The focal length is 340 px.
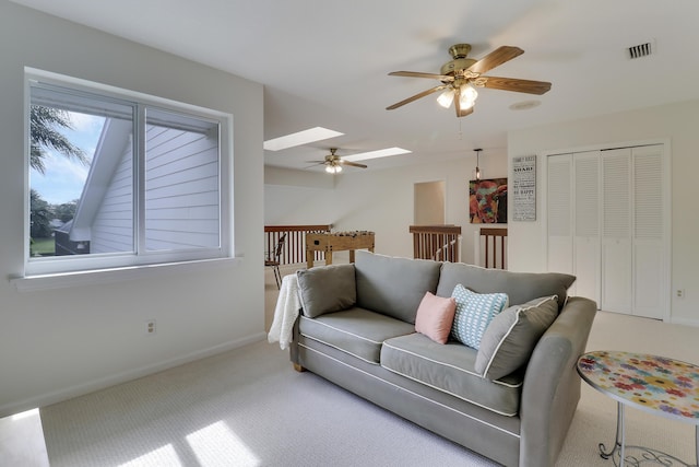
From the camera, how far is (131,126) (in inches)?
102

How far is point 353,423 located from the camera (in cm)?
195

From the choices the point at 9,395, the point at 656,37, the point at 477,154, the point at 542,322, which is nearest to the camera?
the point at 542,322

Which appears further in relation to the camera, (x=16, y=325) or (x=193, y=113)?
(x=193, y=113)

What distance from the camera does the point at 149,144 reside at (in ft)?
8.83

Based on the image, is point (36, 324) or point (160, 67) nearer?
point (36, 324)

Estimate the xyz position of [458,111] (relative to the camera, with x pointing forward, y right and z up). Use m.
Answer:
(2.80, 0.90, 1.02)

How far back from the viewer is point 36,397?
6.91 feet

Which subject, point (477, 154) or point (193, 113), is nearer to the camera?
point (193, 113)

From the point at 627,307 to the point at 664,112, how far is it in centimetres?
231

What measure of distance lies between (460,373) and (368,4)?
2.15m

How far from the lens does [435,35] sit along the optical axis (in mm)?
2363

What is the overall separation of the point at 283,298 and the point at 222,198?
3.69 ft

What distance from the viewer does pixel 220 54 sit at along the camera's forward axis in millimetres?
2646

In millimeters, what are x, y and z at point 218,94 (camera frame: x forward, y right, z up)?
(2939, -1140, 1211)

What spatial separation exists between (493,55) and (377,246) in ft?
22.0

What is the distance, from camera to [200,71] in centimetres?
282

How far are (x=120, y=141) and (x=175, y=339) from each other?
1.60 metres

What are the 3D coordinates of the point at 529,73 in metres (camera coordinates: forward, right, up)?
(2.98, 1.59, 1.41)

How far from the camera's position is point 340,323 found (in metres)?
2.33

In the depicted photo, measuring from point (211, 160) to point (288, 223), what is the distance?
6691 millimetres

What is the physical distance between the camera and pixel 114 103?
2.50 metres

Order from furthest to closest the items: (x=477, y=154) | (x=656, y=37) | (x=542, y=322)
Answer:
(x=477, y=154) → (x=656, y=37) → (x=542, y=322)
